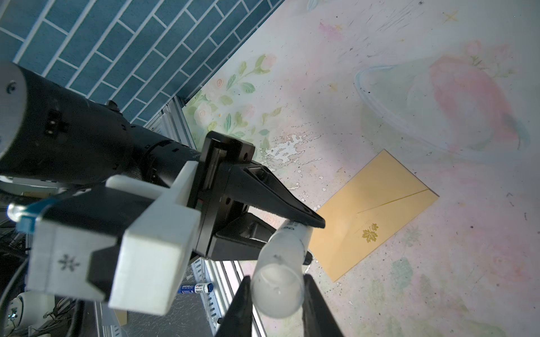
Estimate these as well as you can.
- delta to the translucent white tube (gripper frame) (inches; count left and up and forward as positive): [-0.1, +0.5, -0.2]
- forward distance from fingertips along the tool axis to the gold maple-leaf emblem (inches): 7.7
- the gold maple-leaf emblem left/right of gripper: right
